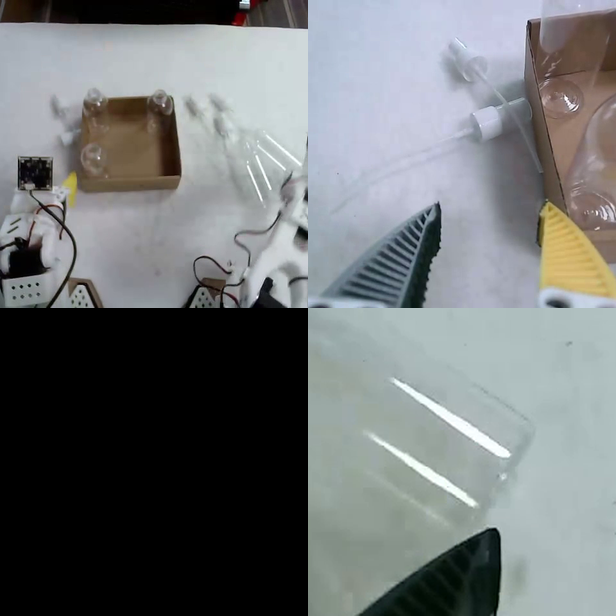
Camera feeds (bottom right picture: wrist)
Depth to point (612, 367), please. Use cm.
21.4
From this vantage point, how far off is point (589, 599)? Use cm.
19.3
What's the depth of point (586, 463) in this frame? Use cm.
20.4
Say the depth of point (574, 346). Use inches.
8.4
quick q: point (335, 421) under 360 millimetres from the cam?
yes
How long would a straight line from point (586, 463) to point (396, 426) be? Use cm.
6.6
